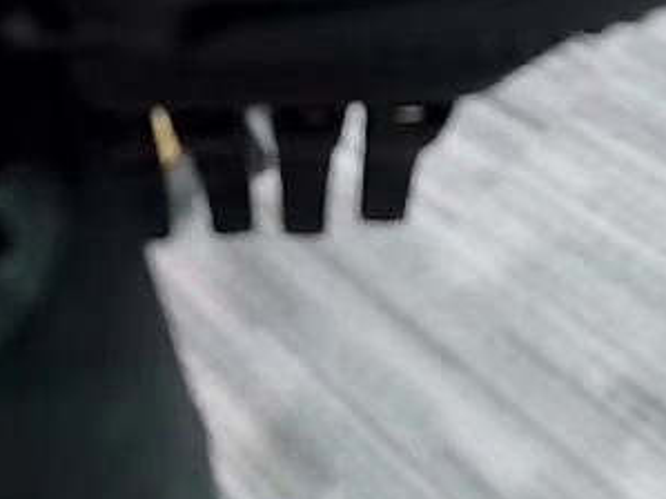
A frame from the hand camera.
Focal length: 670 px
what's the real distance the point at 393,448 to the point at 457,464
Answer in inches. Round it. 2 inches.
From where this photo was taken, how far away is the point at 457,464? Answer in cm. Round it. 53 centimeters.
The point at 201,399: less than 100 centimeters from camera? Yes.
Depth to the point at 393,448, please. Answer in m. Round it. 0.55 meters.
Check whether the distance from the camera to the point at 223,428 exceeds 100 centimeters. No.
